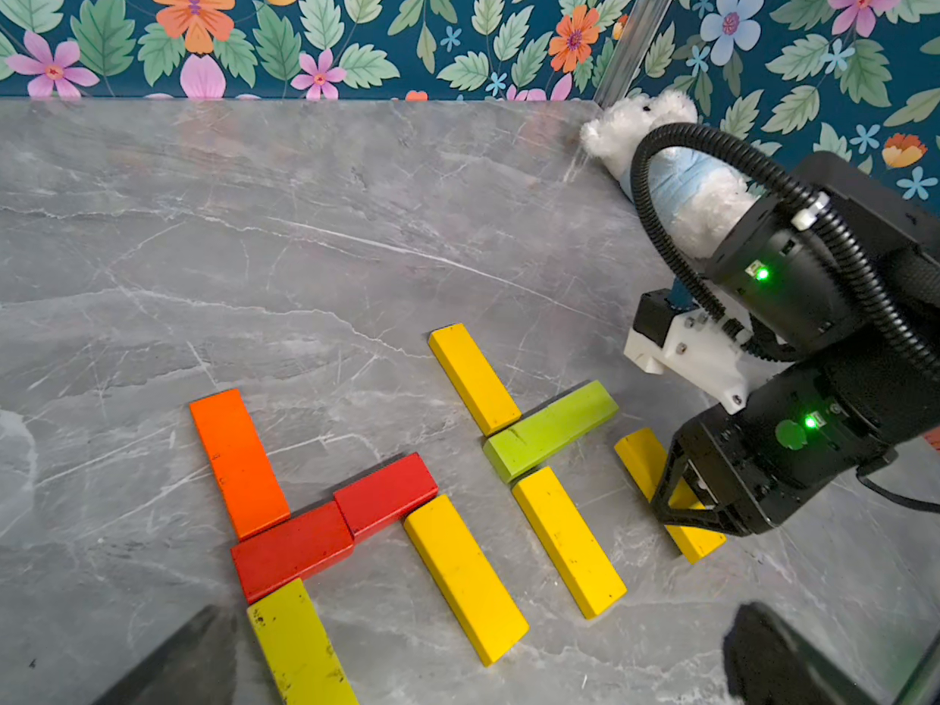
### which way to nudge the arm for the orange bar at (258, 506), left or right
left

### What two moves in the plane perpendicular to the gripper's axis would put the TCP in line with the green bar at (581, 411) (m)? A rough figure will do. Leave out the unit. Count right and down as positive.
(0.07, 0.14)

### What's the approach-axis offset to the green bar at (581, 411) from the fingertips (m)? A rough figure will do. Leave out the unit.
0.28

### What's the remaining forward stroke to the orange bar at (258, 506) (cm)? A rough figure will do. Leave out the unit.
16

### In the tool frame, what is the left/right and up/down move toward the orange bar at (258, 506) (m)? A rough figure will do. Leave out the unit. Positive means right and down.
(-0.14, 0.12)

